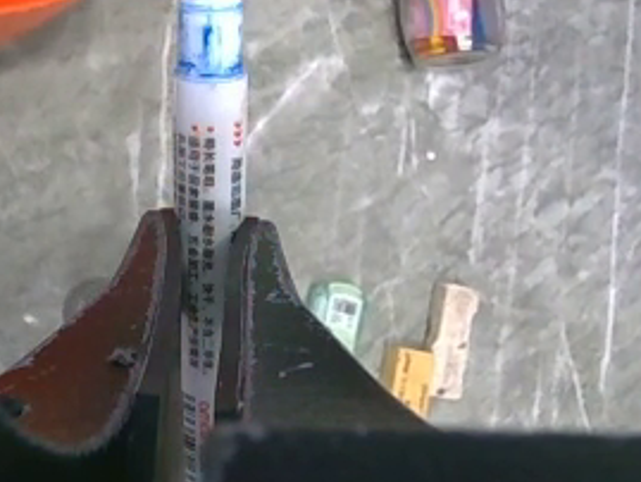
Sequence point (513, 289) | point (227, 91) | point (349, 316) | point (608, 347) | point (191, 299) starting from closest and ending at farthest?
point (191, 299), point (227, 91), point (349, 316), point (513, 289), point (608, 347)

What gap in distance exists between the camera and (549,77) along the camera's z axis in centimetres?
51.9

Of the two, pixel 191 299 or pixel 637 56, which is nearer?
pixel 191 299

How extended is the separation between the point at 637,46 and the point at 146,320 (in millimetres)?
521

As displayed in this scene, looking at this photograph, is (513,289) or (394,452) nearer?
(394,452)

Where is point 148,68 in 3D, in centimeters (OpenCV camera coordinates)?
(-7.3, -7.3, 38.6)

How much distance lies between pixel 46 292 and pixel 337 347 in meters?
0.292

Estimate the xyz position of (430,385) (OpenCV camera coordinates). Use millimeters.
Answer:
(51, 67, 457)

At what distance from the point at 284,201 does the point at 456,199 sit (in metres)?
0.102

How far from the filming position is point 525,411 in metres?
0.510

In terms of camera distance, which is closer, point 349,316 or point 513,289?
point 349,316

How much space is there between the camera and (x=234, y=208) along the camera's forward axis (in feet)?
0.466

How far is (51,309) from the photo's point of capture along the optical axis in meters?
0.366

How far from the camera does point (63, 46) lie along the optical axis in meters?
0.365

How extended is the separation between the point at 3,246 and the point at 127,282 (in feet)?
0.863

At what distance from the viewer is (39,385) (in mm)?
81

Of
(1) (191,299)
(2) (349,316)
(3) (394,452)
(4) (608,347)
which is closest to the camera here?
(3) (394,452)

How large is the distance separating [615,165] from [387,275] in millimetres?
176

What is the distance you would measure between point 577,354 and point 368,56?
0.207 metres

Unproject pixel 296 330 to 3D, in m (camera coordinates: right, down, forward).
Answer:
(-0.003, 0.009, 0.098)

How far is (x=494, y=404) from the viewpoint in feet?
1.633

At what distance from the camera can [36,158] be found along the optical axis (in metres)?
0.361

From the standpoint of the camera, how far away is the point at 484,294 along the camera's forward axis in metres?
0.493
